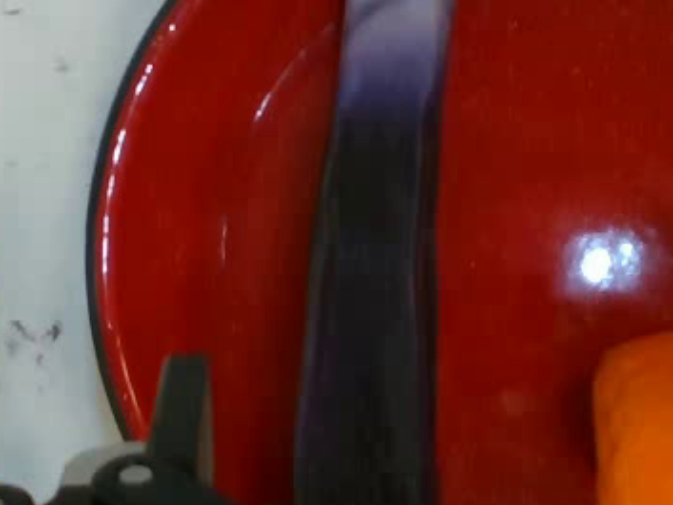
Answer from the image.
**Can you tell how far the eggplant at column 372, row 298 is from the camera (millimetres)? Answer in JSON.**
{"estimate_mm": 309}

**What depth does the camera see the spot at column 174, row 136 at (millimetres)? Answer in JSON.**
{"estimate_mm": 336}

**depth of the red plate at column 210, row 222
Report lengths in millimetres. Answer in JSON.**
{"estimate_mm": 348}

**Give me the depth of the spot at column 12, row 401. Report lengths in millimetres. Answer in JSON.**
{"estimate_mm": 358}

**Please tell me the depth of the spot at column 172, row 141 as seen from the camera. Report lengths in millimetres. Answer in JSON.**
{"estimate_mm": 336}

